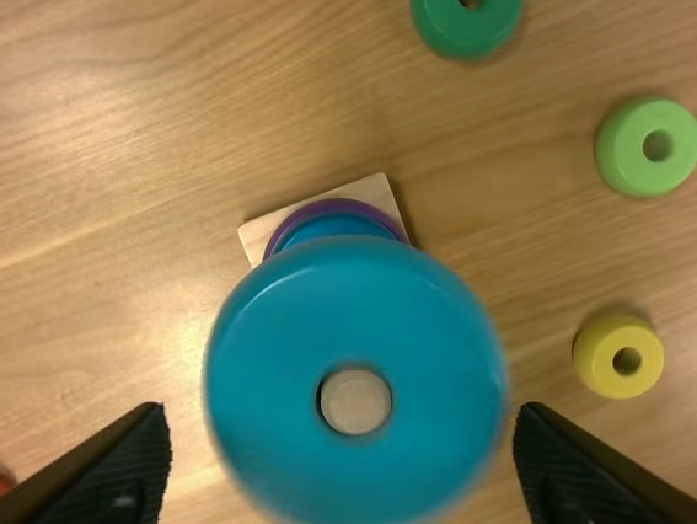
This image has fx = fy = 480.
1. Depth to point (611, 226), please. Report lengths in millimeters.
approximately 286 millimeters
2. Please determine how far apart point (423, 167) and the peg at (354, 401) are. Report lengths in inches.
approximately 7.8 inches
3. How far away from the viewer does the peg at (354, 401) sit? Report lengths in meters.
approximately 0.099 meters
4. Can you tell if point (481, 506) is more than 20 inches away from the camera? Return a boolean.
false
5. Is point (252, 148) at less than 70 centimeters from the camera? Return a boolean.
true
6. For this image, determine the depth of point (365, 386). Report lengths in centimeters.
approximately 9.9 centimeters
